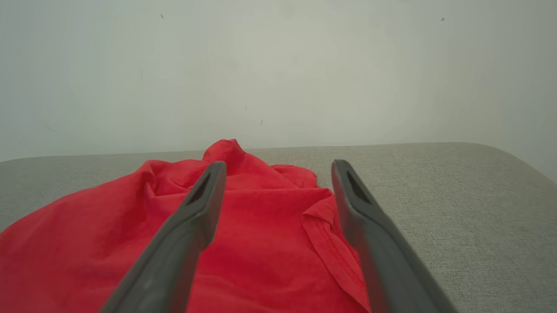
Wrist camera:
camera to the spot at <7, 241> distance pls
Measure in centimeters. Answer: Looks like 24.4 centimeters.
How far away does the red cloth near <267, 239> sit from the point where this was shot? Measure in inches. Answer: Maybe 9.6 inches.
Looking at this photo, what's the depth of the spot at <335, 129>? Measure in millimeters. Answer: Roughly 599 millimeters.
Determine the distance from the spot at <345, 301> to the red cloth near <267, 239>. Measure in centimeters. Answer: 8.0 centimeters
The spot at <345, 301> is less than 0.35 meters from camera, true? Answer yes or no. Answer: Yes.
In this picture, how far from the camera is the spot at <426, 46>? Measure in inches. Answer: It's about 19.8 inches away.
